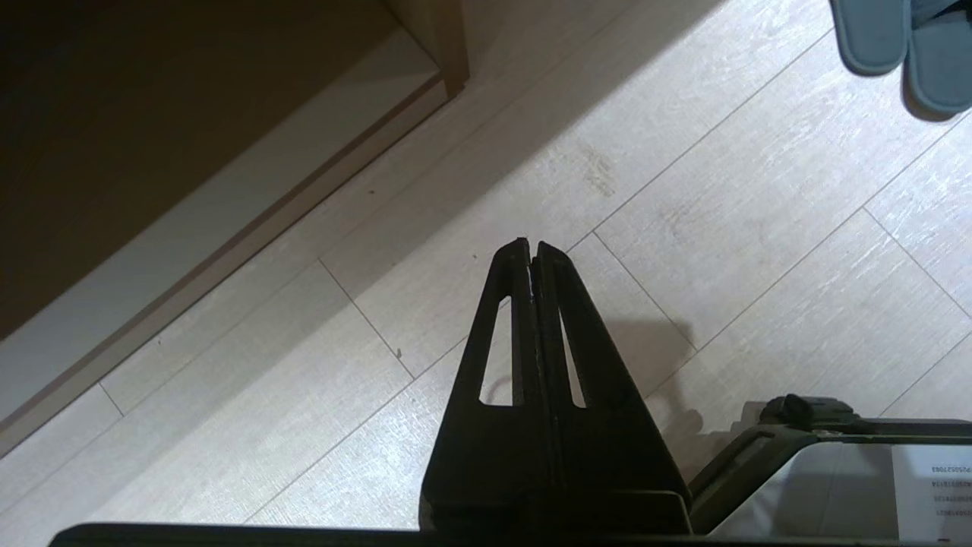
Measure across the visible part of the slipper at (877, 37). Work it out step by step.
Physical span ~ 8.5 cm
Opposite edges: (837, 37), (906, 37)
Apparent span = 906 - 837 = 69 px
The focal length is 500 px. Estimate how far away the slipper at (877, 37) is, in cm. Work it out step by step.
Distance from the camera = focal length * physical span / apparent span = 500 * 8.5 / 69 = 61.6 cm
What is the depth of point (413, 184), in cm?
63.5
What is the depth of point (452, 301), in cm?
61.7
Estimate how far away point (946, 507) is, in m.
0.344
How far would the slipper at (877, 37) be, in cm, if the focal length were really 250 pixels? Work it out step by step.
Distance from the camera = focal length * physical span / apparent span = 250 * 8.5 / 69 = 30.8 cm
